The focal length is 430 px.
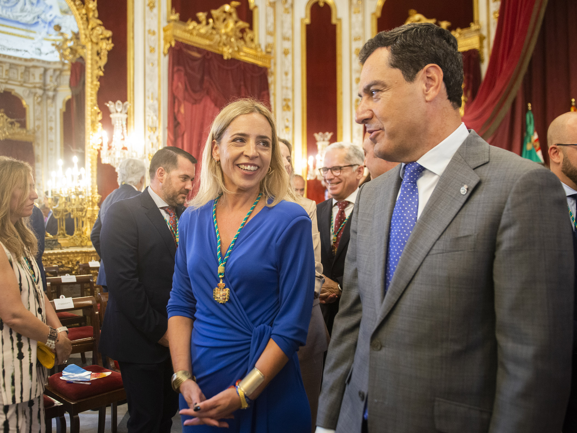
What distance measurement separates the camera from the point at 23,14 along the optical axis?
235 inches

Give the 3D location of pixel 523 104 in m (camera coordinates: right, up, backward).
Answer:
(3.42, 1.62, -6.33)

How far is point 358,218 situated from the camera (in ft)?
4.24

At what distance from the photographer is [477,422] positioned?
0.95 metres

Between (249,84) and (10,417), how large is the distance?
7125 millimetres

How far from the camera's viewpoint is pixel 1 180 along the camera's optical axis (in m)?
1.97

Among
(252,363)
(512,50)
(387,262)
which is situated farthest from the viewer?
(512,50)

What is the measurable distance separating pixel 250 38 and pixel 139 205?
6772mm

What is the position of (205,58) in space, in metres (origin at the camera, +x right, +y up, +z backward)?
(-1.45, 2.75, -7.54)

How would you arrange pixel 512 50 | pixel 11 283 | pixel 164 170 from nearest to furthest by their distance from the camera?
pixel 11 283 → pixel 164 170 → pixel 512 50

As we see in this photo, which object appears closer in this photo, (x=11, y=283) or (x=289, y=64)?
(x=11, y=283)

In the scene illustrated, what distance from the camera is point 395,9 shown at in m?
8.51

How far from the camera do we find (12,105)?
18.9 feet

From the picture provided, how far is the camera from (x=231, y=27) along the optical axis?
7777 millimetres

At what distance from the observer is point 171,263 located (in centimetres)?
223

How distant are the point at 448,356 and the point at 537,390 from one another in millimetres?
174

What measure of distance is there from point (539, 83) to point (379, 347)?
6.55 m

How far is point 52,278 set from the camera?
404 centimetres

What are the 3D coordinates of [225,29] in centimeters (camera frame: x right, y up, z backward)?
(-113, 334, -776)

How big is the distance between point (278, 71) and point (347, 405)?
27.1 feet

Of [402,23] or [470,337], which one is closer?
[470,337]

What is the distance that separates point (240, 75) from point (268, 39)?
114cm

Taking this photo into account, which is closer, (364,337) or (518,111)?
(364,337)
